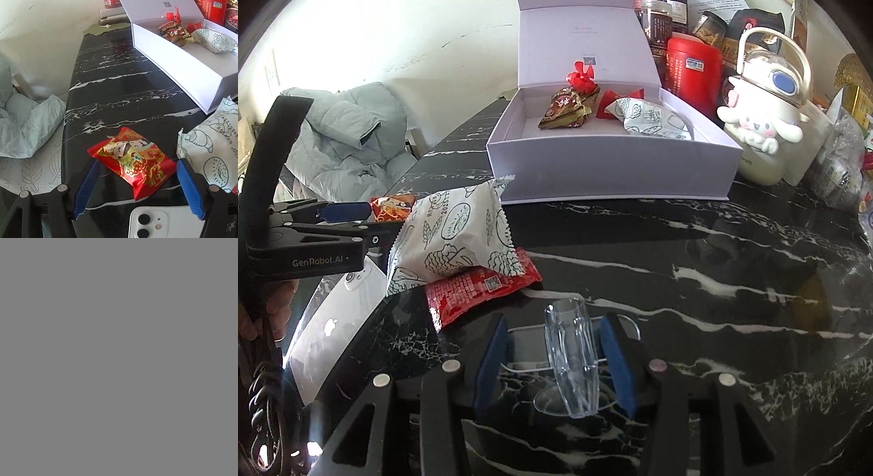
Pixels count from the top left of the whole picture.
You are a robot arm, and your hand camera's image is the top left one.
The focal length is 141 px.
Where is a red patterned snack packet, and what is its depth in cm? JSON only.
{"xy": [136, 158], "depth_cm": 11.5}
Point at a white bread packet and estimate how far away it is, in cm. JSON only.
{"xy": [221, 149], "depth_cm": 10.3}
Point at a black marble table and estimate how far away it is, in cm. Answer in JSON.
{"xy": [120, 89], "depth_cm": 20.6}
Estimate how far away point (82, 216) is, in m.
0.109
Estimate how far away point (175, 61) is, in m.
0.184
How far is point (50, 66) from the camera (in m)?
0.538
